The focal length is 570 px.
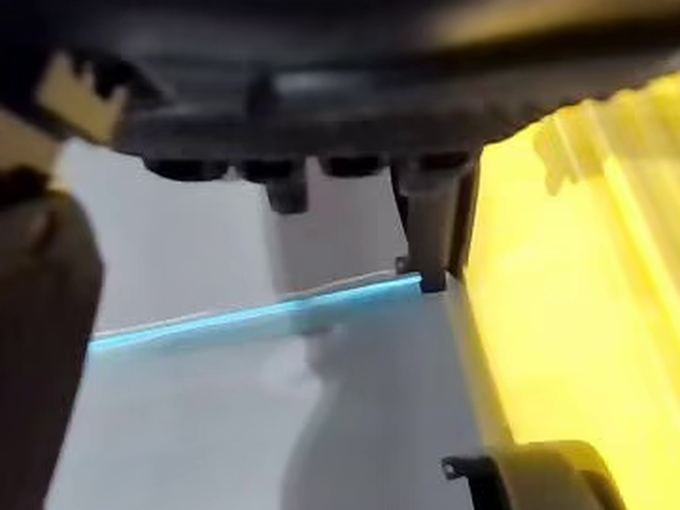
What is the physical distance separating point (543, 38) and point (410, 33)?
0.038 ft

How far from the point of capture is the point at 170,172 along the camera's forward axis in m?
0.093

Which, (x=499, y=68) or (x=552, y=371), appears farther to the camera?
(x=552, y=371)

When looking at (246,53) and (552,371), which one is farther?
(552,371)

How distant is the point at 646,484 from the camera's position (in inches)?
7.21

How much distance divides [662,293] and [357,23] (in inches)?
4.94

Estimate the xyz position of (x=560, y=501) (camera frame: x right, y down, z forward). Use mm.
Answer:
(80, 91, 219)

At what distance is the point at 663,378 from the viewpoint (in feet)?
0.494

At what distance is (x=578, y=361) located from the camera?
0.717 feet

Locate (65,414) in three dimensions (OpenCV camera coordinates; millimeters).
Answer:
(-34, 20, 67)

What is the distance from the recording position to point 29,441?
2.40 inches

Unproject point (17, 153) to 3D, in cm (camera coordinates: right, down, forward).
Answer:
(-3.4, -1.1, 5.7)

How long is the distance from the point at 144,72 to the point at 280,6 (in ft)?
0.052

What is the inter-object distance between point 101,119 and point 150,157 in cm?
1.7

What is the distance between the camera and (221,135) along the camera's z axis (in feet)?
0.226

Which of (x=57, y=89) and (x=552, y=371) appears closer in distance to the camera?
(x=57, y=89)

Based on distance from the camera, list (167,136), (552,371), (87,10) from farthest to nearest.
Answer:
(552,371)
(167,136)
(87,10)

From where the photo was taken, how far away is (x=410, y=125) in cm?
6.8

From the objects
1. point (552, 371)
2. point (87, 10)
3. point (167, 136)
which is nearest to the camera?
point (87, 10)

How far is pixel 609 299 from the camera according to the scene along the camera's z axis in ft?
0.571

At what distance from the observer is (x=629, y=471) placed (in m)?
0.195

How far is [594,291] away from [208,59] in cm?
16.2
